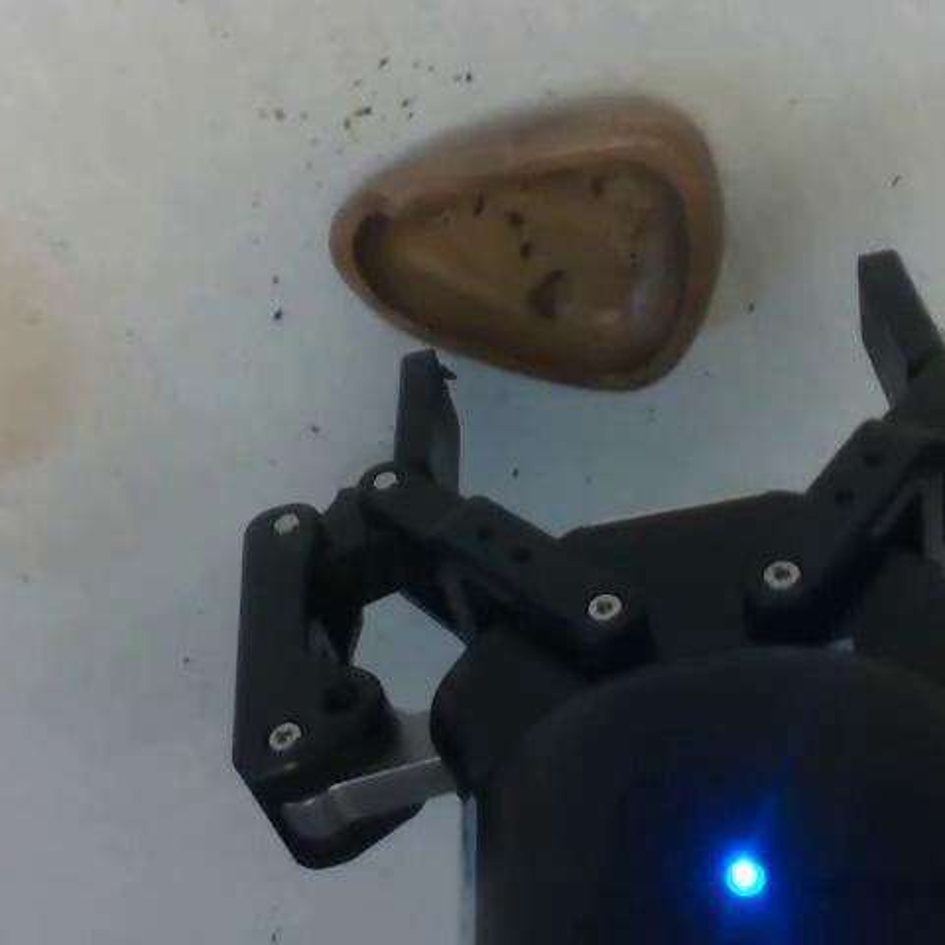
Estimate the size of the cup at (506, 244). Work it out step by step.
Physical size ≈ 9.6 cm
Opposite edges: (331, 244), (721, 244)
Size in pixels = 721 - 331 = 390 px
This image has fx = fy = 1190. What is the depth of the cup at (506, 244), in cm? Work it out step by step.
Depth = focal length × physical size / size in pixels = 1190 × 9.6 / 390 = 29.3 cm
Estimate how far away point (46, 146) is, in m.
0.302
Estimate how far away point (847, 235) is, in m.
0.307
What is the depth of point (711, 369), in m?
0.337
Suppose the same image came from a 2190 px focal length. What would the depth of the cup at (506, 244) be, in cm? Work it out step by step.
Depth = focal length × physical size / size in pixels = 2190 × 9.6 / 390 = 53.9 cm
